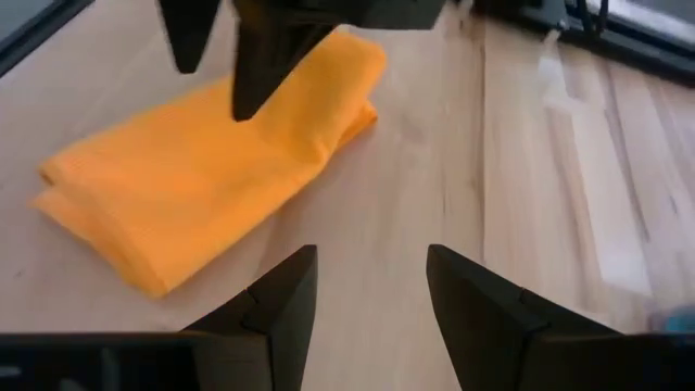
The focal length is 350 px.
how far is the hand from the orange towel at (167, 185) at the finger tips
13.8 centimetres
